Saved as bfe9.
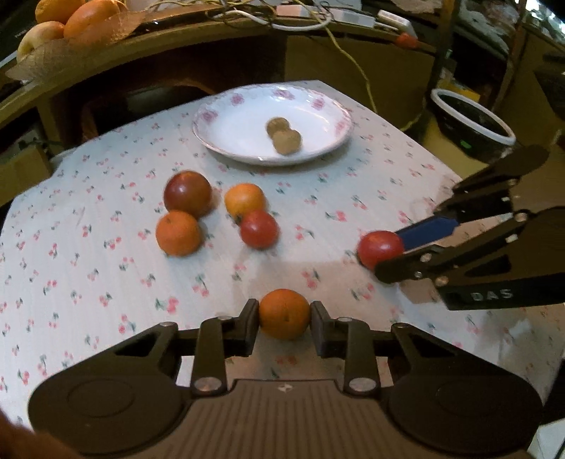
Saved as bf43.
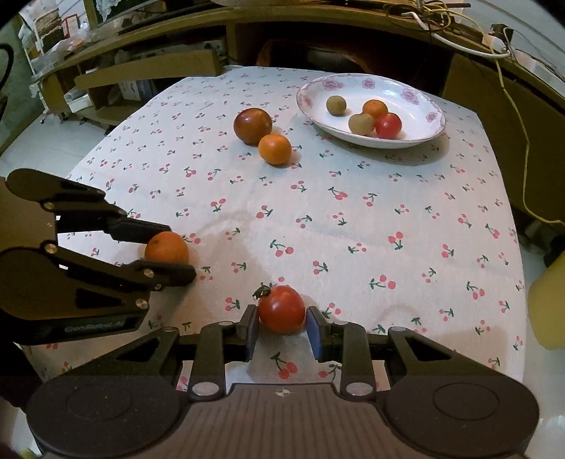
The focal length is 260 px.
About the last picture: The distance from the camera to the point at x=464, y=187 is 0.22m.
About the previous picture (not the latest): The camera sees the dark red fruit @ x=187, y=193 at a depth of 0.20m.
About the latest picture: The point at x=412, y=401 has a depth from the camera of 0.05m.
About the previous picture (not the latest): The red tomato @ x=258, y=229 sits 0.19m from the camera.
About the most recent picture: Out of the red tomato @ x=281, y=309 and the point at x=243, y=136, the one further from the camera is the point at x=243, y=136.
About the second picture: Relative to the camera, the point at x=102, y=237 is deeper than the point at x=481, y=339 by 0.08m.
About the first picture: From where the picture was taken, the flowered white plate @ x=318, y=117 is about 0.31m away.
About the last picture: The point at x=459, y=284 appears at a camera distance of 0.17m.
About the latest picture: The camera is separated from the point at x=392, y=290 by 0.17m.
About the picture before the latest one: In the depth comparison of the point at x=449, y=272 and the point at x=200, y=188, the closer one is the point at x=449, y=272.
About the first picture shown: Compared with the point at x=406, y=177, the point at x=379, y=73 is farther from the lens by 0.19m.
